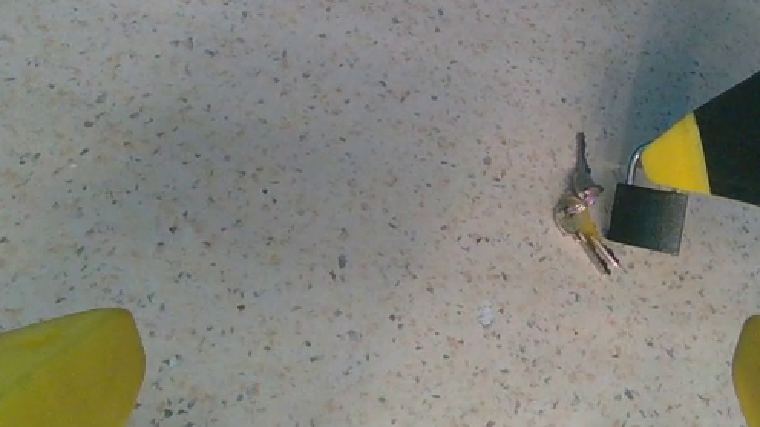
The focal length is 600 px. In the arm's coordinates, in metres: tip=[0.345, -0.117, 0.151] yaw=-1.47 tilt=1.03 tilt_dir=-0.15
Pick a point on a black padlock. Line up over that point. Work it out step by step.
Black padlock: at (650, 218)
Going straight down, the gripper lands at: (284, 407)
Offset right in the image ≈ 0.155 m
Offset up in the image ≈ 0.085 m
Image right, in the arm's axes = (cos(yaw), sin(yaw)) = (cos(-1.47), sin(-1.47)) = (0.101, -0.995)
Image up, in the arm's axes = (-sin(yaw), cos(yaw)) = (0.995, 0.101)
Move = offset right * image right + offset up * image up = 0.155 * (0.101, -0.995) + 0.085 * (0.995, 0.101) = (0.100, -0.146) m
Goal = tip + move = (0.345, -0.117) + (0.100, -0.146) = (0.445, -0.263) m
Distance to move = sqrt(0.100^2 + (-0.146)^2) = 0.177 m
Lined up before moving (within 0.02 m)? 0.177 >= 0.02, so no
